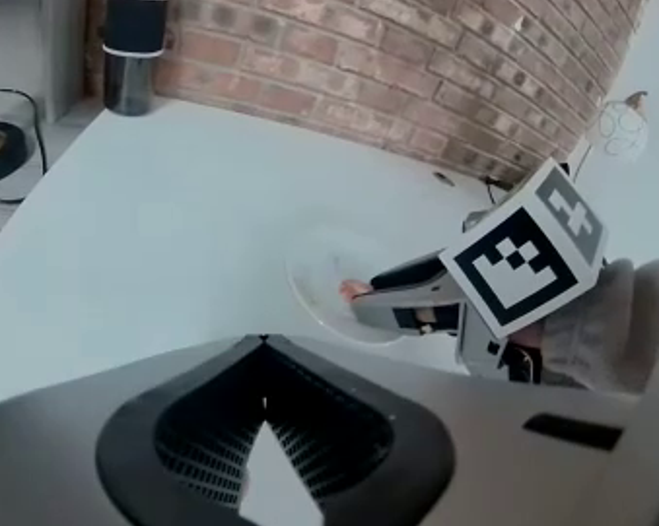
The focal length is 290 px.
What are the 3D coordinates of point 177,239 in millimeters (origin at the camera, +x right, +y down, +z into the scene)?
(-143, -18, 255)

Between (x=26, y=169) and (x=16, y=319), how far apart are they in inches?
8.79

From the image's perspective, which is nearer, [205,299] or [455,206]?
[205,299]

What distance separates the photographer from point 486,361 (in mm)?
175

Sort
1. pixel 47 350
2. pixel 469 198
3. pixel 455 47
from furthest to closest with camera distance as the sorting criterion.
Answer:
pixel 469 198 > pixel 455 47 > pixel 47 350

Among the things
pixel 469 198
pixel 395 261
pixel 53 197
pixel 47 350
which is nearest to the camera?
pixel 47 350

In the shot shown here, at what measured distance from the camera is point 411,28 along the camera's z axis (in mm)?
449

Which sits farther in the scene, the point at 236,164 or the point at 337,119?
the point at 337,119

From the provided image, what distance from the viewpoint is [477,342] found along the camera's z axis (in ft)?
0.58

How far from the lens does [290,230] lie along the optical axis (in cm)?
33.6

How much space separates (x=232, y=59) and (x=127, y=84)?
0.20 meters

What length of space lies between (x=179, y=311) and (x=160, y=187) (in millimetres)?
162

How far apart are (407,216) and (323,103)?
278 millimetres

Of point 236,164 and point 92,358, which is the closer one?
point 92,358

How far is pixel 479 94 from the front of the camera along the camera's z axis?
0.60 m

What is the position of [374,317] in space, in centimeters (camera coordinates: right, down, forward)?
(3.9, 4.7, 26.1)

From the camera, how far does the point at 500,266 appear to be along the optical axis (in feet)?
0.48

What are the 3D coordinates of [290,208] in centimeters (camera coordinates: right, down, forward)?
(-4.8, -6.8, 36.3)

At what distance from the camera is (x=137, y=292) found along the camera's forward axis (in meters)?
0.20

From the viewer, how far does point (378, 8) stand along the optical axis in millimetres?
407

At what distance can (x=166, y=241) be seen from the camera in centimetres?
24.7

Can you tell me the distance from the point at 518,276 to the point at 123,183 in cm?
35.3

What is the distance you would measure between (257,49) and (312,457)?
0.55 meters
